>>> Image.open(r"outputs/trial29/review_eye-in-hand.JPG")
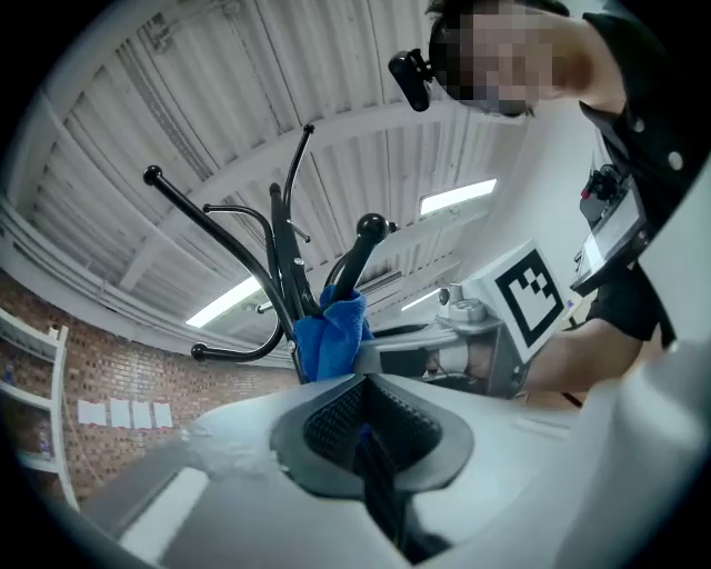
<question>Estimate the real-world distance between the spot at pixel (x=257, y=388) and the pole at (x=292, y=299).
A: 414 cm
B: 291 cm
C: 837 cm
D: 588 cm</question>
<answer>A</answer>
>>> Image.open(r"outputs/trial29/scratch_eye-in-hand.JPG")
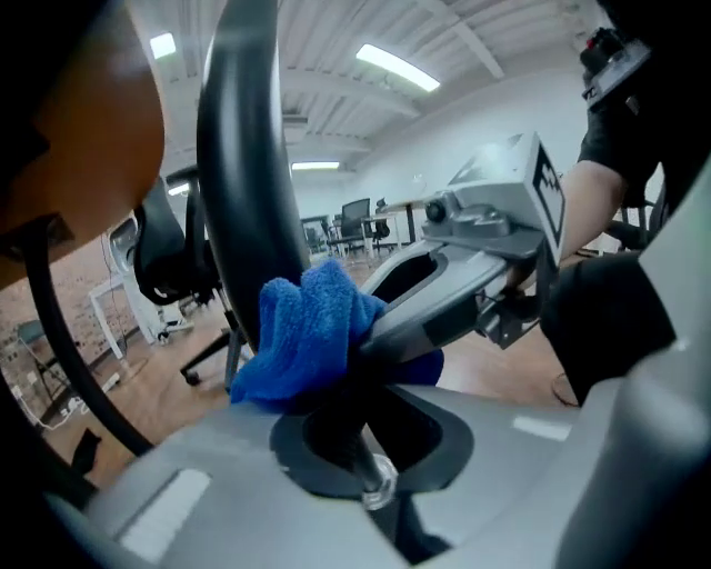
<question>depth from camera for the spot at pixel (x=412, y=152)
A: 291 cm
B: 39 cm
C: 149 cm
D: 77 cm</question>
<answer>A</answer>
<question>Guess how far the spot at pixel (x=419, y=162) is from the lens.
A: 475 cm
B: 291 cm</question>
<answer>B</answer>
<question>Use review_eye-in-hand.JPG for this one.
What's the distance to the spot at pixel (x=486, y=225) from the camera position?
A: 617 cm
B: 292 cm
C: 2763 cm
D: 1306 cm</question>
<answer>B</answer>
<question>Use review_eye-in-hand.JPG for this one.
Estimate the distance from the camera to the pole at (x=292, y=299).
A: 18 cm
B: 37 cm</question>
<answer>A</answer>
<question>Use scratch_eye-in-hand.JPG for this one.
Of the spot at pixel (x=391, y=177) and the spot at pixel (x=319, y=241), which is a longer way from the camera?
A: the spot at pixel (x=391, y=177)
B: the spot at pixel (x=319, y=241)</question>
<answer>B</answer>
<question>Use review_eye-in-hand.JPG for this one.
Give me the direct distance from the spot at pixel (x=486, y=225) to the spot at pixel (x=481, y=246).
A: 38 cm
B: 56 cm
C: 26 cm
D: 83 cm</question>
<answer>B</answer>
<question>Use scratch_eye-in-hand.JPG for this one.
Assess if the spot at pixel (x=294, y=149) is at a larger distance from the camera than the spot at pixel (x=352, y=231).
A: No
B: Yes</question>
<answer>B</answer>
